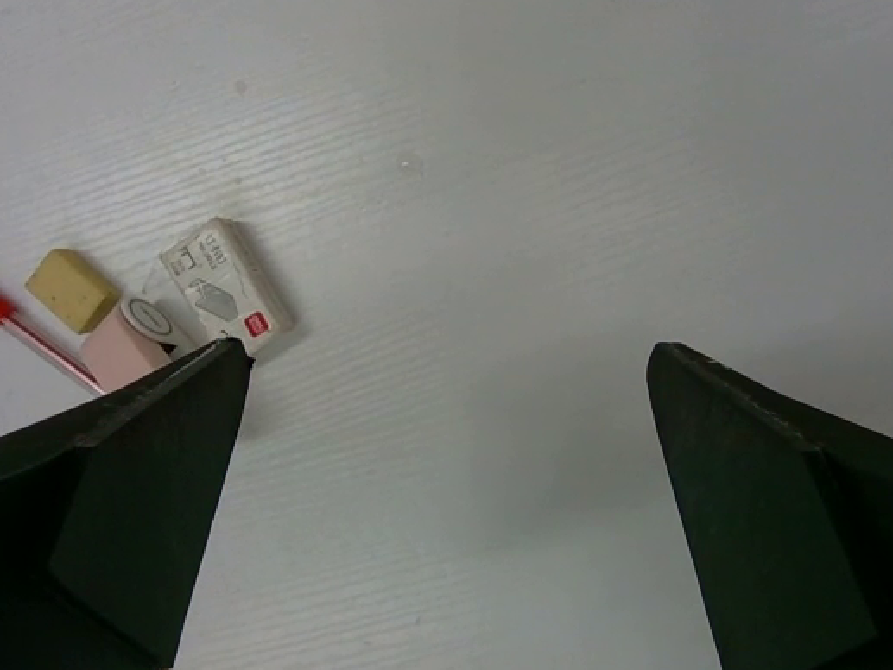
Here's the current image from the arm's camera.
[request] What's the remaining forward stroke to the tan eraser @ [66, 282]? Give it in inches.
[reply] 3.8 in
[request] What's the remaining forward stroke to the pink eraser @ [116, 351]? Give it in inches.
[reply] 2.4 in
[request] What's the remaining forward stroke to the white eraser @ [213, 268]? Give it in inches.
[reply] 3.7 in
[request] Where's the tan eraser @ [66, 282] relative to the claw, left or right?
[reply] left
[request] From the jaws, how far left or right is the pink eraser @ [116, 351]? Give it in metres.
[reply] left by 0.126 m
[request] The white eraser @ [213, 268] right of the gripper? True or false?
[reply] false
